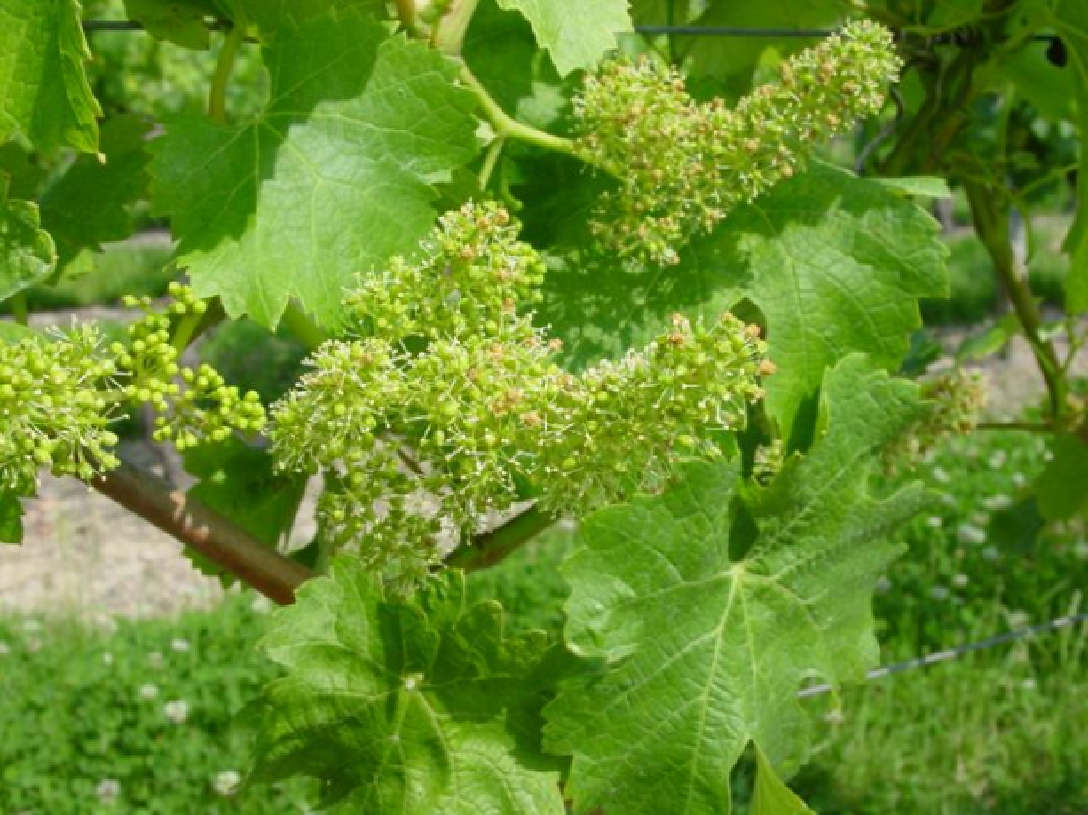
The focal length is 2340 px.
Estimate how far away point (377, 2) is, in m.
0.660
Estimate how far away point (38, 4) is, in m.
0.584
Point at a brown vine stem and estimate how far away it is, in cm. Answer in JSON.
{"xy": [204, 531], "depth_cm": 64.8}
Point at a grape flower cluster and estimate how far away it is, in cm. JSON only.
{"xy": [490, 400], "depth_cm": 56.1}
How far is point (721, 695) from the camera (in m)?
0.618
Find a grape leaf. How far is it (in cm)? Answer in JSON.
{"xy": [787, 272], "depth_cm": 67.7}
